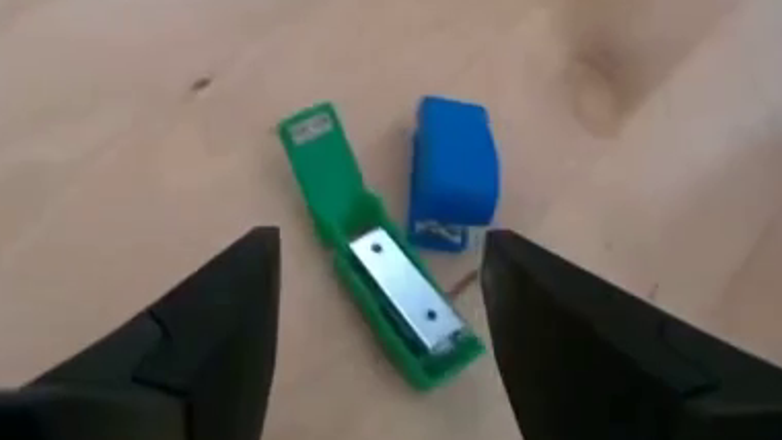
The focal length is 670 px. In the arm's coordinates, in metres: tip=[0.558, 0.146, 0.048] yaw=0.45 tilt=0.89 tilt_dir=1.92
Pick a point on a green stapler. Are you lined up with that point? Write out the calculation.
Green stapler: pixel (375, 278)
Spot straight below the gripper: (339, 346)
Offset right in the image: about 0.007 m
Offset up in the image: about 0.014 m
Image right, in the arm's axes = (cos(yaw), sin(yaw)) = (cos(0.45), sin(0.45)) = (0.900, 0.435)
Image up, in the arm's axes = (-sin(yaw), cos(yaw)) = (-0.435, 0.900)
Move = offset right * image right + offset up * image up = 0.007 * (0.900, 0.435) + 0.014 * (-0.435, 0.900) = (0.000, 0.016) m
Target = tip + move = (0.558, 0.146) + (0.000, 0.016) = (0.558, 0.162) m
Distance to move = sqrt(0.000^2 + 0.016^2) = 0.016 m
Lined up (within 0.02 m)? 0.016 < 0.02, so yes
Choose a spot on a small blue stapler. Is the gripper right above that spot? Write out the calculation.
Small blue stapler: pixel (451, 169)
Spot straight below the gripper: (339, 346)
Offset right in the image: about 0.023 m
Offset up in the image: about 0.037 m
Image right, in the arm's axes = (cos(yaw), sin(yaw)) = (cos(0.45), sin(0.45)) = (0.900, 0.435)
Image up, in the arm's axes = (-sin(yaw), cos(yaw)) = (-0.435, 0.900)
Move = offset right * image right + offset up * image up = 0.023 * (0.900, 0.435) + 0.037 * (-0.435, 0.900) = (0.005, 0.043) m
Target = tip + move = (0.558, 0.146) + (0.005, 0.043) = (0.563, 0.189) m
Distance to move = sqrt(0.005^2 + 0.043^2) = 0.043 m
Lined up (within 0.02 m)? 0.043 >= 0.02, so no
